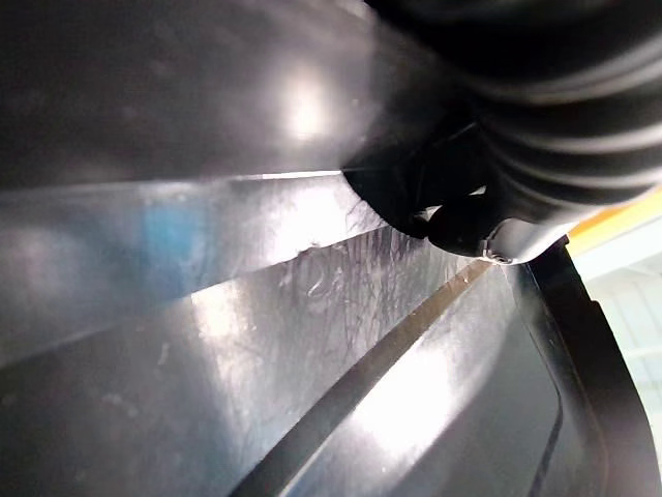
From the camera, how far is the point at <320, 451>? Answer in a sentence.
The range from the camera to the point at <320, 451> is 6.8 cm.
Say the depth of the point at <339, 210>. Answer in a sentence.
In this image, the depth of the point at <339, 210> is roughly 8.3 cm.
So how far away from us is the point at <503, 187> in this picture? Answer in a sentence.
The estimated depth of the point at <503, 187> from the camera is 7.6 cm.
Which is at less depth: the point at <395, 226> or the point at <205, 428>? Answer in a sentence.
In the depth comparison of the point at <395, 226> and the point at <205, 428>, the closer one is the point at <205, 428>.
